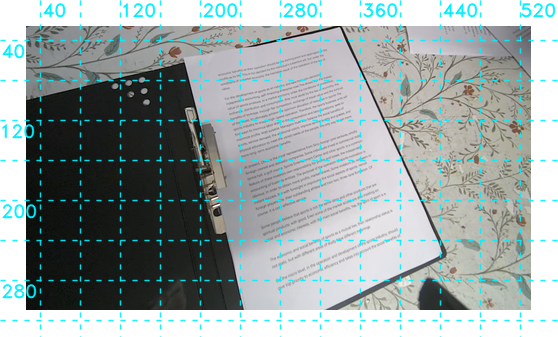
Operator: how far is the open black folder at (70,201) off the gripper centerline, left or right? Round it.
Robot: 23 centimeters to the left.
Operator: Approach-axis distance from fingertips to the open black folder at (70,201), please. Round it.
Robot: About 14 centimeters.
